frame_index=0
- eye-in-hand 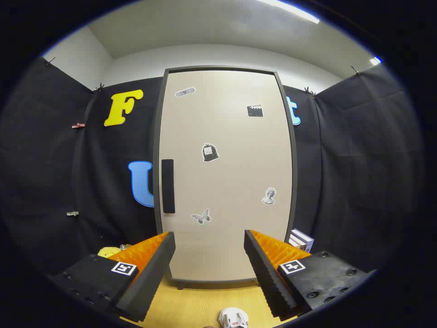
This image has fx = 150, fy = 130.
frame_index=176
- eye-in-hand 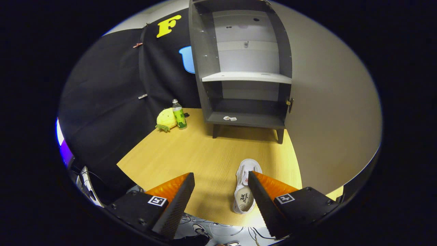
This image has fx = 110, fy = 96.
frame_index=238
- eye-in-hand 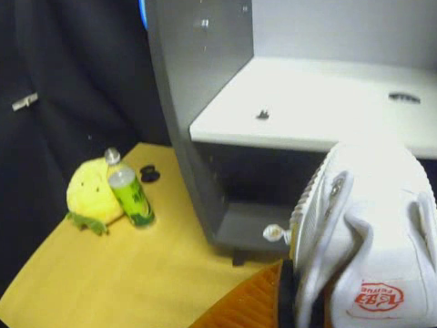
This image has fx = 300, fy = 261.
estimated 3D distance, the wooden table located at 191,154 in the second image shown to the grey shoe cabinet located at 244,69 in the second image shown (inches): 22.7
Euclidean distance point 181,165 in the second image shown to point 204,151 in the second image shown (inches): 5.0
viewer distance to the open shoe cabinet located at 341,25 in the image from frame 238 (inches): 15.9
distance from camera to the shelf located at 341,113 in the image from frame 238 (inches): 12.0
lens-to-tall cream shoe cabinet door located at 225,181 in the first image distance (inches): 14.2
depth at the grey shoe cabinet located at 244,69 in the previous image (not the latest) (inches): 21.1
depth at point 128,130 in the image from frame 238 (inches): 34.9
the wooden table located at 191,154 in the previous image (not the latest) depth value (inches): 18.8
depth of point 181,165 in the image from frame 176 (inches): 16.6
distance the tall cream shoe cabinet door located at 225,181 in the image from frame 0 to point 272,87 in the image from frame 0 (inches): 13.9
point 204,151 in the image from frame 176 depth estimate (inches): 18.9
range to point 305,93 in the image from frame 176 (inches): 8.4
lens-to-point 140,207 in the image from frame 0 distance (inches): 30.1
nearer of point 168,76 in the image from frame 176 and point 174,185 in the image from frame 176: point 174,185 in the image from frame 176
